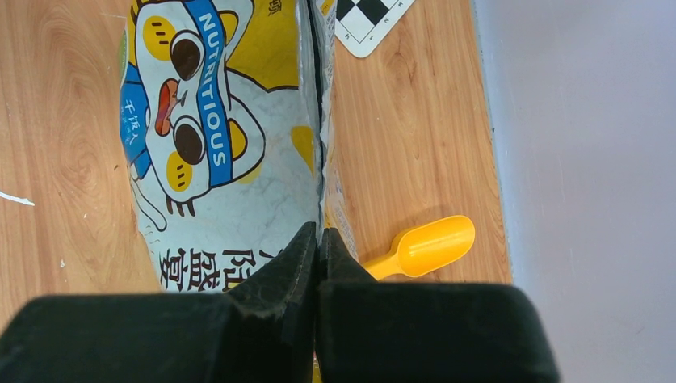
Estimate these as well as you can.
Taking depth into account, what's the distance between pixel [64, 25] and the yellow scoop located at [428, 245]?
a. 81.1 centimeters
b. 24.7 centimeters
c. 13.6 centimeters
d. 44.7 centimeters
d.
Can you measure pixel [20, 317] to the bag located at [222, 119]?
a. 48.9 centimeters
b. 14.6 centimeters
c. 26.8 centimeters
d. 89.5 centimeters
b.
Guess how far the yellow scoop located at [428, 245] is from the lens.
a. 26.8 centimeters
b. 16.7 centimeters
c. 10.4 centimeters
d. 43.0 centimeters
d.
